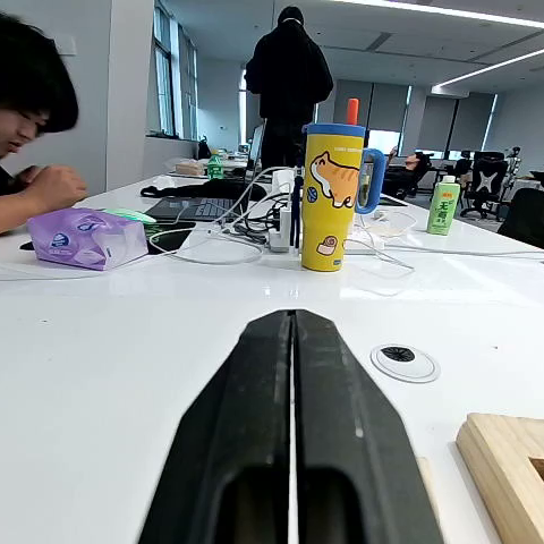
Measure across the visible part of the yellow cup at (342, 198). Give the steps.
Physical span ≈ 20.6 cm
Edges: (339, 268), (347, 125)
Span in pixels = √((347 − 339)² + (268 − 125)²) = 143 px
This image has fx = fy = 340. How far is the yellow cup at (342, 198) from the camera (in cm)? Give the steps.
Depth = focal length × physical span / span in pixels = 340 × 20.6 / 143 = 49.0 cm
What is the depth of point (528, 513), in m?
0.153
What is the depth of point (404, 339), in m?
0.348
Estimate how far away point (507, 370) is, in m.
0.306
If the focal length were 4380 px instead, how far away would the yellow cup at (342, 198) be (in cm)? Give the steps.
Depth = focal length × physical span / span in pixels = 4380 × 20.6 / 143 = 631.0 cm
